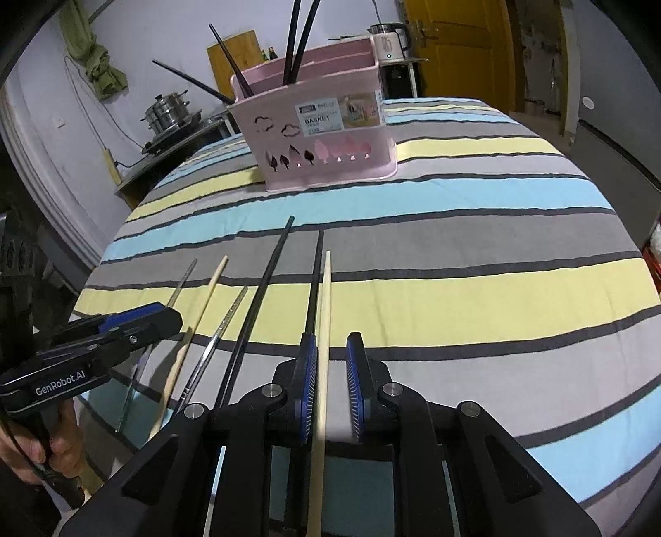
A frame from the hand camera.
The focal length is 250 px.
1. Is the surface at (409, 176) in front of the surface at (512, 196), as seen from the camera?
Nope.
2. From where the camera is, is the surface at (325, 150) the more distant one compared to the surface at (336, 380)?
Yep.
3. How far off is the black chopstick at (315, 281) from the surface at (138, 117)? Roughly is fine.
1.85 metres.
